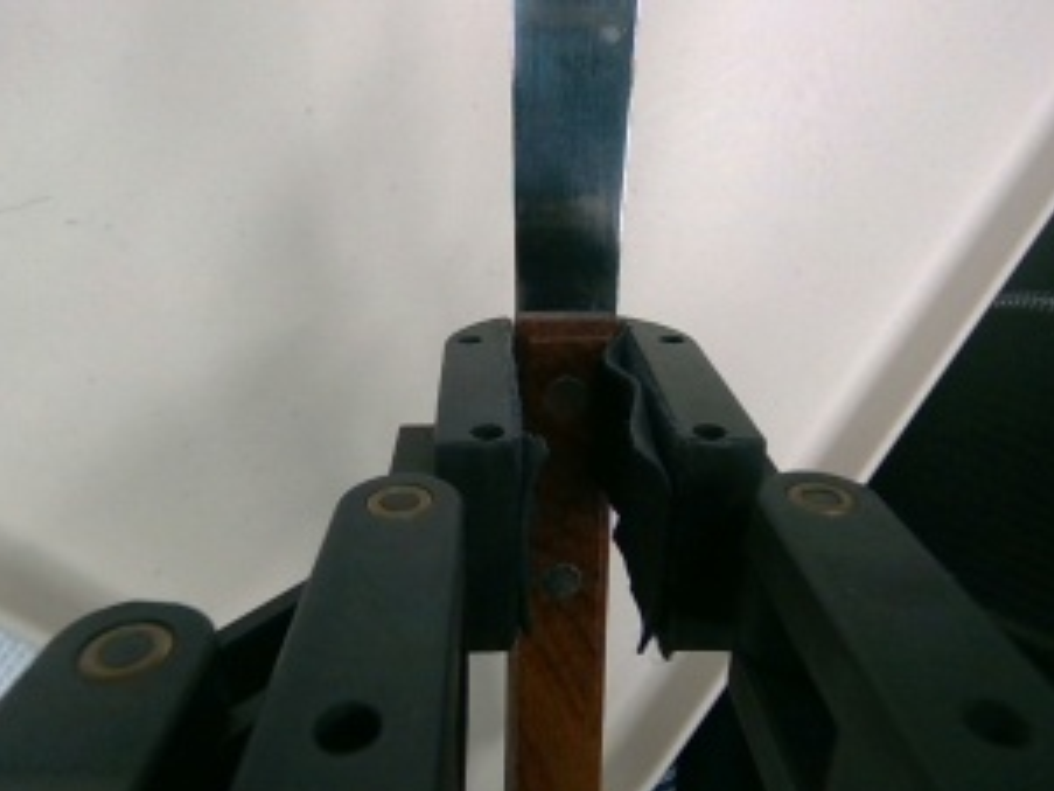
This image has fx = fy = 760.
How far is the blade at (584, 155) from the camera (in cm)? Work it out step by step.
Physical size ≈ 1.3 cm
Edges: (516, 155), (625, 155)
Size in the image = 625 − 516 = 109 px
Depth = focal length × physical size / size in the image = 760 × 1.3 / 109 = 9.1 cm
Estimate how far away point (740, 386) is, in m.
0.167
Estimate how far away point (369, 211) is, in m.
0.135
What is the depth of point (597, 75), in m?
0.088
